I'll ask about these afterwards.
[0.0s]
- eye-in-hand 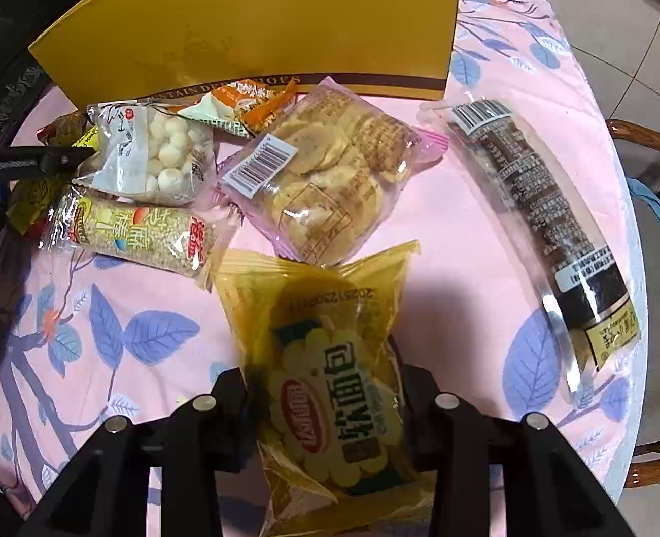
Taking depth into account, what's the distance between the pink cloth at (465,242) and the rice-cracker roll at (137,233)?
15.7 centimetres
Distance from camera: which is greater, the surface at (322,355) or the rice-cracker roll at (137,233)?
The rice-cracker roll at (137,233)
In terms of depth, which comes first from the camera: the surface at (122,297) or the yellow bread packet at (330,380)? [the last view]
The yellow bread packet at (330,380)
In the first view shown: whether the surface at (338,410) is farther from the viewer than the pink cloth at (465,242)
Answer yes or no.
No
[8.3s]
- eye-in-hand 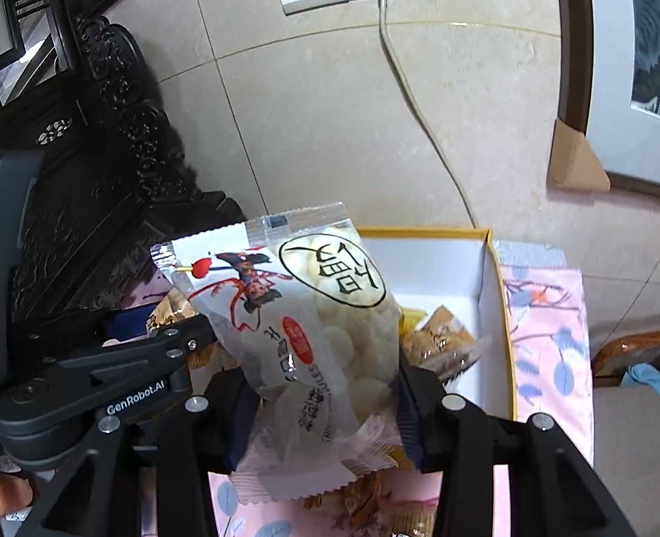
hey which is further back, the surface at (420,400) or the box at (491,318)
The box at (491,318)
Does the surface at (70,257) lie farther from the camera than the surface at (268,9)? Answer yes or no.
Yes
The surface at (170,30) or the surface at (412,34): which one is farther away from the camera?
The surface at (170,30)
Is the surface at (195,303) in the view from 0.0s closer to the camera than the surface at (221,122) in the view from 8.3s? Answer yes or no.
Yes
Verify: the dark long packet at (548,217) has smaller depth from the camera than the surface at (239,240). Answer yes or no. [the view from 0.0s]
Yes
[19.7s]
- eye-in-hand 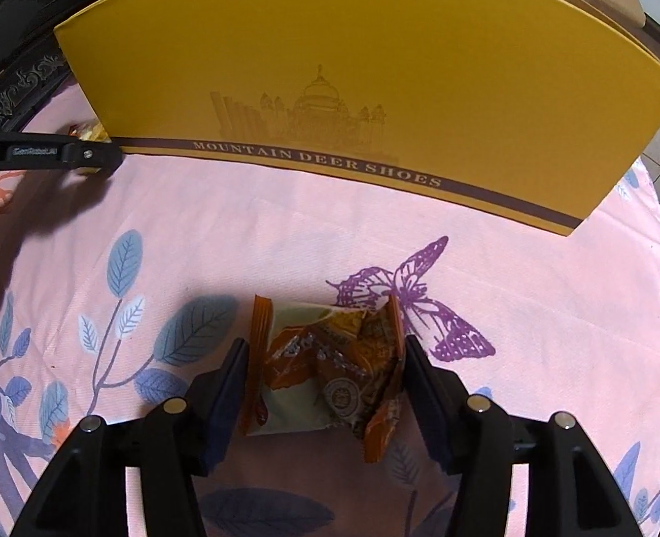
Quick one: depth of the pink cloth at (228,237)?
16.0 centimetres
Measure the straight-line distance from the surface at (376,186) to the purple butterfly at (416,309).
7.5 centimetres
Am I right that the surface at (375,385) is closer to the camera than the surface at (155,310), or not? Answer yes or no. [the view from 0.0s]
Yes
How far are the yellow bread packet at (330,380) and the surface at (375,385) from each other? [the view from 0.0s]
1.3 centimetres
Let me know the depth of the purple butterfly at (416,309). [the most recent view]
14.0 centimetres
